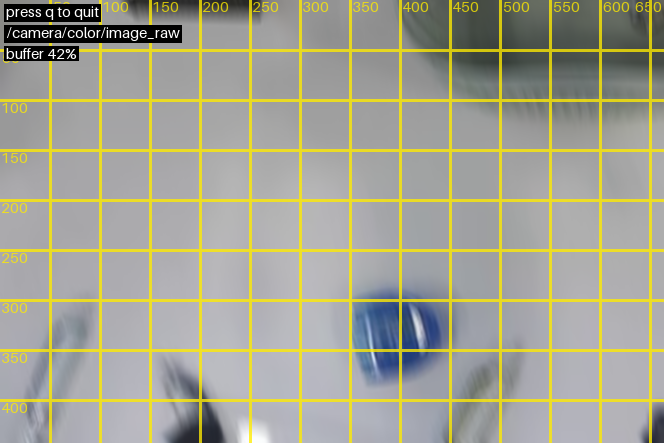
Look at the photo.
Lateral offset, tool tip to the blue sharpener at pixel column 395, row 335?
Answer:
About 1.0 centimetres to the left, I think.
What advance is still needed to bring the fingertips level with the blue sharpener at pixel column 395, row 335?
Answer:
About 24.9 centimetres along the axis.
